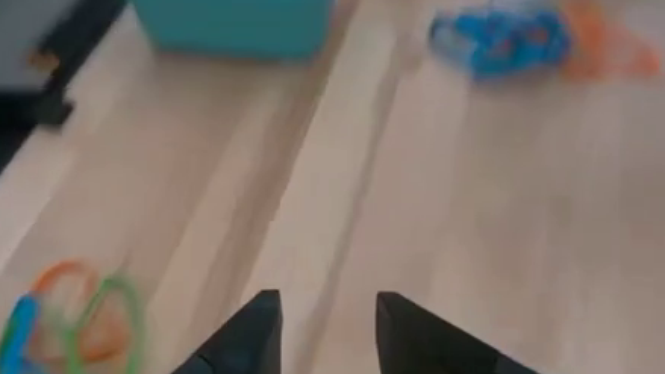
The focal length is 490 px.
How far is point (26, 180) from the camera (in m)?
0.316
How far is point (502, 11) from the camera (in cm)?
35.4
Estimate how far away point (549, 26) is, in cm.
33.6
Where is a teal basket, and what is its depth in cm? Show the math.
Pixel: (224, 5)
Opposite edges: (134, 6), (332, 6)
Apparent size = 332 − 134 = 198 px
Real size ≈ 13.4 cm
Distance = focal length × real size / apparent size = 490 × 13.4 / 198 = 33.2 cm
